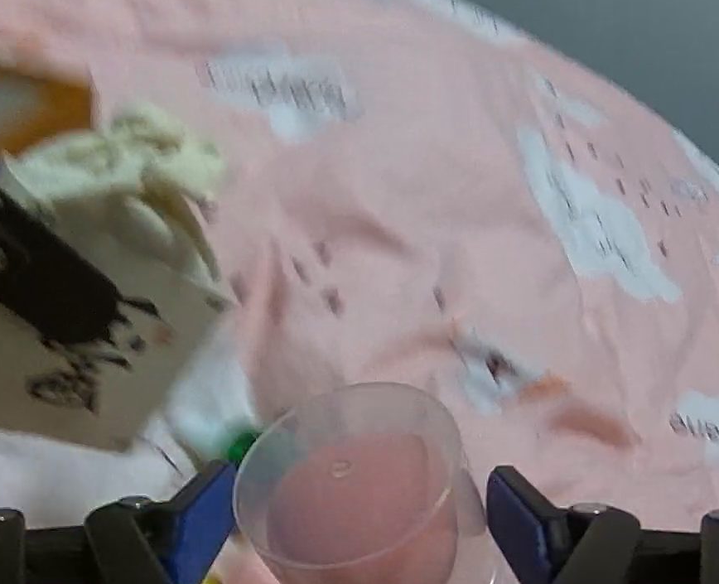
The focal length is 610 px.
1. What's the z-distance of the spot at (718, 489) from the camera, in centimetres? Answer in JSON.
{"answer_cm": 39.9}
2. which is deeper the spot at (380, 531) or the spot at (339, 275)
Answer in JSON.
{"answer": "spot at (339, 275)"}
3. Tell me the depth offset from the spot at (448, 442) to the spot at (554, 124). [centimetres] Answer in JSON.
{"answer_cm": 56.8}
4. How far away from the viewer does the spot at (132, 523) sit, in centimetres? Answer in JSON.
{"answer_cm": 8.4}
